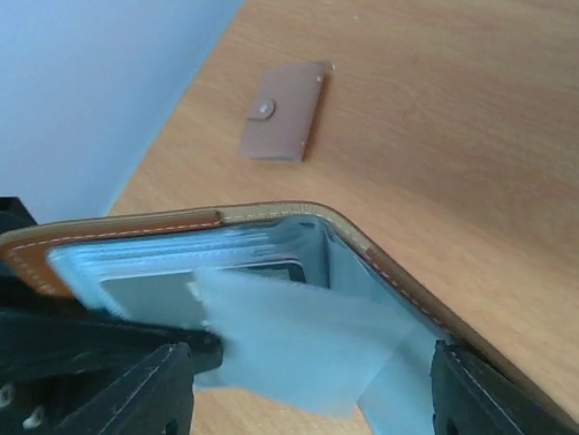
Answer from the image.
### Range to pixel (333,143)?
43.8 centimeters

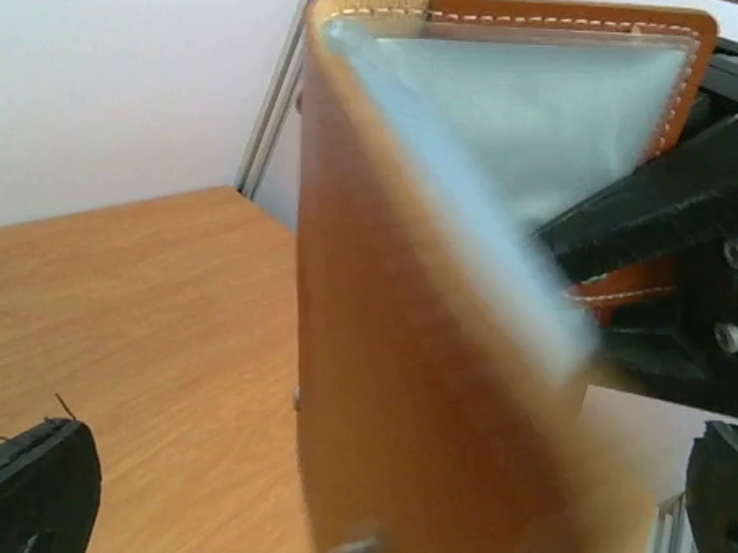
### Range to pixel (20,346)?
54.6 centimeters

